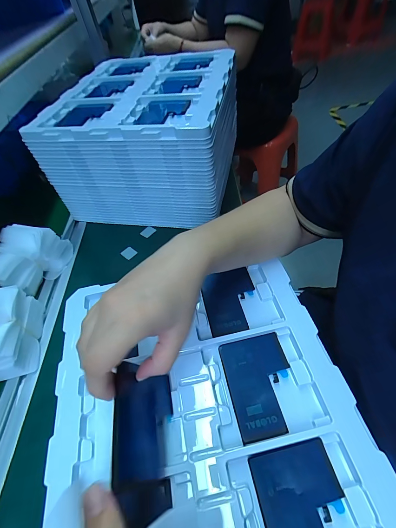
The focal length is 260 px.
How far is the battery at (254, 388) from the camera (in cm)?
26.0
